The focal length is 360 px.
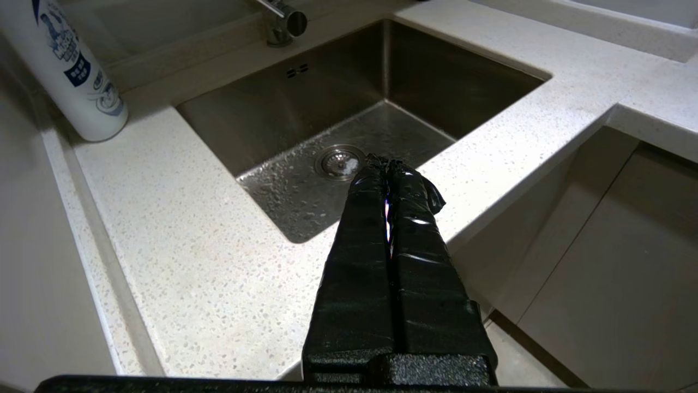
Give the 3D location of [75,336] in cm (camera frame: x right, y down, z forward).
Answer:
(-20.1, 9.8, 25.8)

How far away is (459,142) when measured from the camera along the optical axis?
0.470 meters

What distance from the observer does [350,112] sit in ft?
2.855

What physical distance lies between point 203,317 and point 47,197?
221 mm

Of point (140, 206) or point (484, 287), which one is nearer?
point (140, 206)

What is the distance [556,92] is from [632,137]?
0.428ft

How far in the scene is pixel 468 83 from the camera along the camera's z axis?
70.2 cm

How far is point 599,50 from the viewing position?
60.1cm

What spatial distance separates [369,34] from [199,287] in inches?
25.67

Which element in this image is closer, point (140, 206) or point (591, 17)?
point (140, 206)

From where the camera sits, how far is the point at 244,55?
2.259ft

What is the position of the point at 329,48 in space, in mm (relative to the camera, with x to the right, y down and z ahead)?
(-43, -319, 734)

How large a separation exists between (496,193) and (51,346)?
420 millimetres

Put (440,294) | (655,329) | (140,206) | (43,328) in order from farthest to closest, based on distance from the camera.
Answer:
(655,329) → (140,206) → (43,328) → (440,294)

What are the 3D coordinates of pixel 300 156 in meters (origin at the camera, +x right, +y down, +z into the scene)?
(-0.110, -0.103, 0.792)

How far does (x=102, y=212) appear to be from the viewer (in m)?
0.431

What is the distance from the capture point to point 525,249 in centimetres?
80.4

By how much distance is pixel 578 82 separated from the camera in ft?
1.777

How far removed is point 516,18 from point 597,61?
0.197 m

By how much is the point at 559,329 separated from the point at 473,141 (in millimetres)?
692

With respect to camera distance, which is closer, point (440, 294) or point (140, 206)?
point (440, 294)

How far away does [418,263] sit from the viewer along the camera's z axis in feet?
0.289

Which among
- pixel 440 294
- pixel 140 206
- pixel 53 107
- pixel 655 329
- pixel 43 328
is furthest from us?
pixel 655 329
